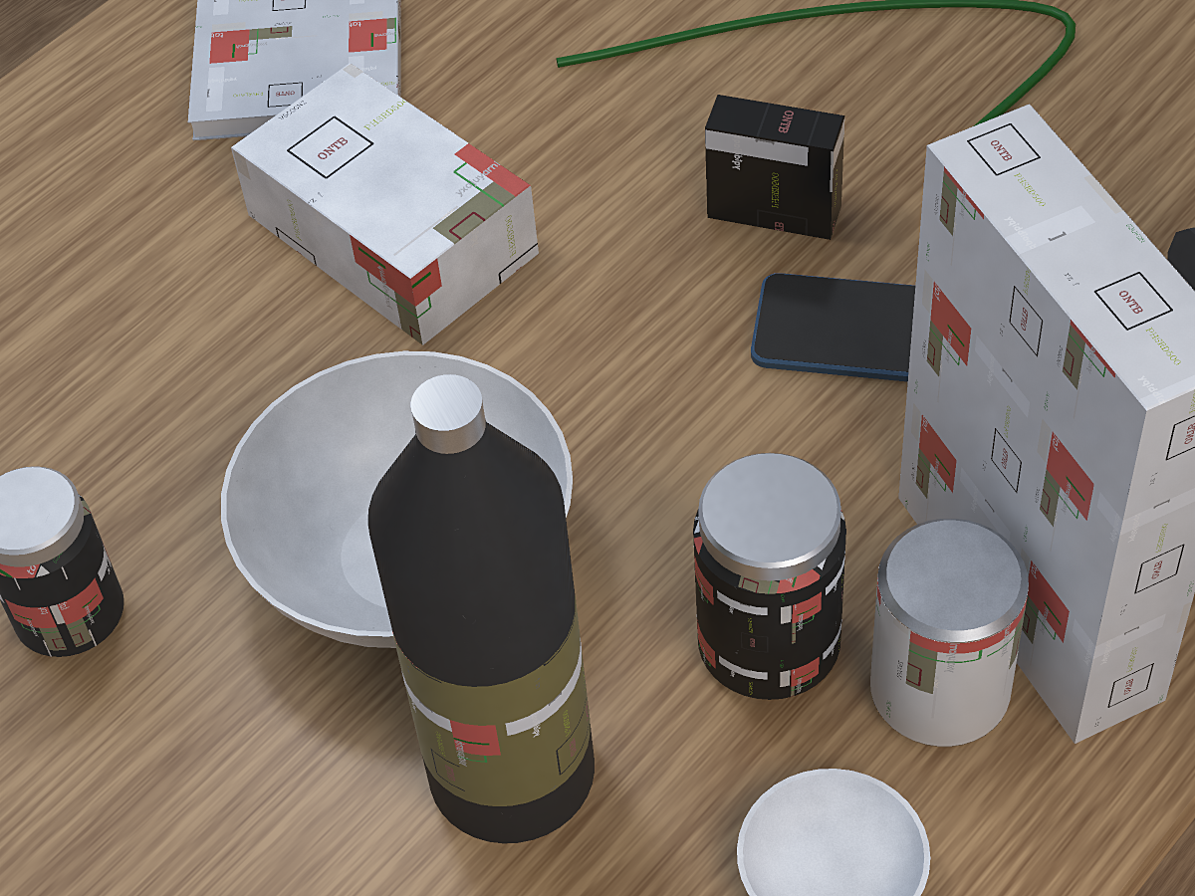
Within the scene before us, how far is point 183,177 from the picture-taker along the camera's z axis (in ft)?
4.858

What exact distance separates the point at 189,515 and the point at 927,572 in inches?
17.33

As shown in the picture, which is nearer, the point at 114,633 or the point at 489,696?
the point at 489,696

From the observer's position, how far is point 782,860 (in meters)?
1.156

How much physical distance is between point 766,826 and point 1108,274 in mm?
338

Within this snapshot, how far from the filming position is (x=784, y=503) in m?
1.139

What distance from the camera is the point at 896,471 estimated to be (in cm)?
130.5

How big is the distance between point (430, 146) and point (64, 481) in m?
0.332

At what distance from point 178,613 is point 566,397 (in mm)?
260

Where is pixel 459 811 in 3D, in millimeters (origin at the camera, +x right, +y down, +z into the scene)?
(-70, 186, 1163)

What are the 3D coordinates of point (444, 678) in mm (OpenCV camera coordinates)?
(-71, 106, 1053)

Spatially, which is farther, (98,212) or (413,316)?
(98,212)

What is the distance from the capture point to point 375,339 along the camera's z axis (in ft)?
4.552

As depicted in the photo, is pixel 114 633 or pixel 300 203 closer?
pixel 114 633

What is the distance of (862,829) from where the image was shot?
45.81 inches

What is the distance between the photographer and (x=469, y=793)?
1140 millimetres

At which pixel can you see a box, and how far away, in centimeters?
(774, 166), 137.8 centimeters

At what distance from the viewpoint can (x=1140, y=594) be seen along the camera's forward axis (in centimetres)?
109.6
